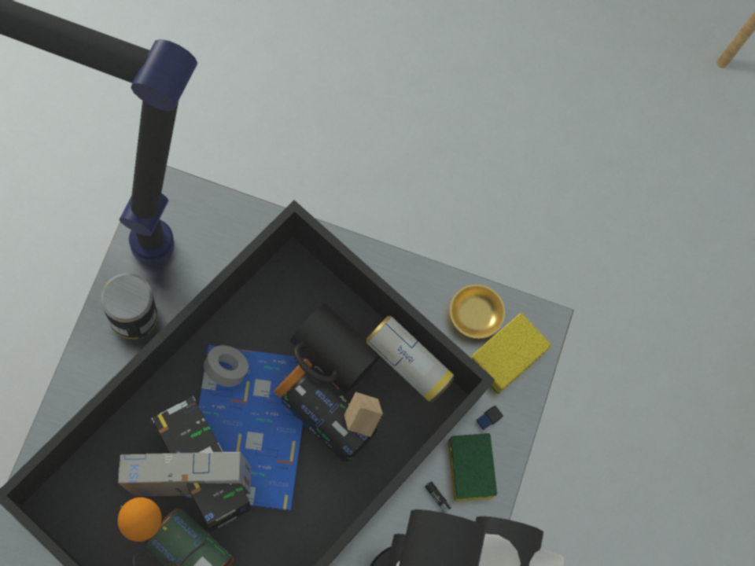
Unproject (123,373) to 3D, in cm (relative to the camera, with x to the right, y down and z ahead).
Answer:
(-36.0, 12.8, 180.6)

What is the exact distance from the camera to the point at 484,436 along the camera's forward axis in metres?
1.914

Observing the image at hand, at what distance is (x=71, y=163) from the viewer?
9.494 feet

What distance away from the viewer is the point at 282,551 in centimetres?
186.9

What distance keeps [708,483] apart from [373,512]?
4.171ft

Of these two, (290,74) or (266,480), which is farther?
(290,74)

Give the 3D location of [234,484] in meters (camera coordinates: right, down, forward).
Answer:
(-0.200, 0.283, 1.792)

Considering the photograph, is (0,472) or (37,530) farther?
(0,472)

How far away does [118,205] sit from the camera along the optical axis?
2875 mm

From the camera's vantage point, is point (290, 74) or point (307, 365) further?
point (290, 74)

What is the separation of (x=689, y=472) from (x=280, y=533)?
1.254m

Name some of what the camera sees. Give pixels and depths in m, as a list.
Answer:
- sponge (472, 467): 1.899 m
- plug (489, 417): 1.942 m

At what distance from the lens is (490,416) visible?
1.942 m

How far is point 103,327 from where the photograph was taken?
76.55 inches

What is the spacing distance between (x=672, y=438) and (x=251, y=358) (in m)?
1.257

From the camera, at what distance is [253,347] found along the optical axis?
195.4 centimetres

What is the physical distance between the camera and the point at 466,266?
114.48 inches

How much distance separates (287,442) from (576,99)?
1.467m
